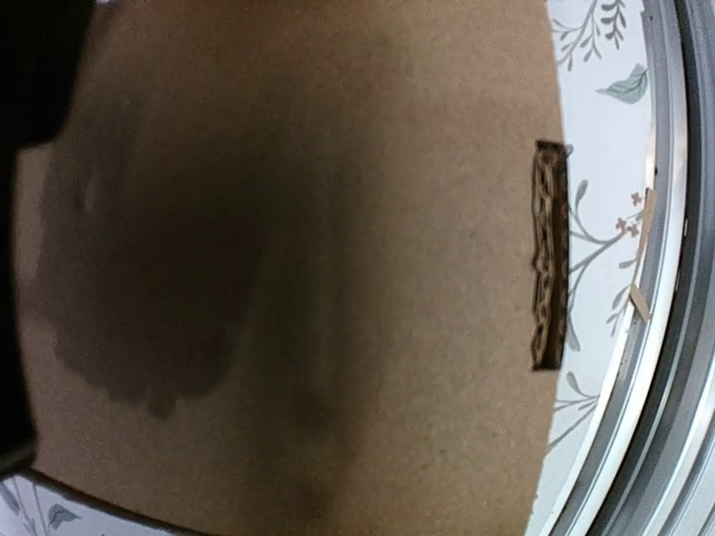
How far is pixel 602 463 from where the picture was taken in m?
0.11

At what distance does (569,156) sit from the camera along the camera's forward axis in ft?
0.31

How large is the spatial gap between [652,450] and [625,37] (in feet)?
0.49

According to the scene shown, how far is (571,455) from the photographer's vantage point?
91 mm

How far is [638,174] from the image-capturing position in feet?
0.31

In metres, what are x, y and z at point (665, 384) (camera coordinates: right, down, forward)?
(0.117, 0.046, 0.105)

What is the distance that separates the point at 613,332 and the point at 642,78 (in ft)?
0.28

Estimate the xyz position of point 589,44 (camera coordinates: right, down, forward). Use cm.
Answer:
(7.8, -7.3, 9.6)

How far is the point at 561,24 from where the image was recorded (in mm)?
97

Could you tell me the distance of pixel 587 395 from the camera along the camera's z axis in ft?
0.30

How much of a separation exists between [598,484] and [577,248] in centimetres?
9.2

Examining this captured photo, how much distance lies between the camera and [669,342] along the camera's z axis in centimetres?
10.8

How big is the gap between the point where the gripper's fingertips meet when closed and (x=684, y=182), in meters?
0.15

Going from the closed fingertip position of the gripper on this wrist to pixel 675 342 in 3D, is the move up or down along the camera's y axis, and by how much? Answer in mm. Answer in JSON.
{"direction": "up", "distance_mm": 22}

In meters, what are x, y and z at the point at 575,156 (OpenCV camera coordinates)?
(0.064, -0.030, 0.095)

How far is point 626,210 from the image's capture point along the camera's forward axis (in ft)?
0.31

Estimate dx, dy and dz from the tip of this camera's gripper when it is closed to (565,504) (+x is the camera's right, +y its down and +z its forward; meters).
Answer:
(0.078, 0.037, 0.014)

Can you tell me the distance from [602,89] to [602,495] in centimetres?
14.5

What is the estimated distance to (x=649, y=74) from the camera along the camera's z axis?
95 mm
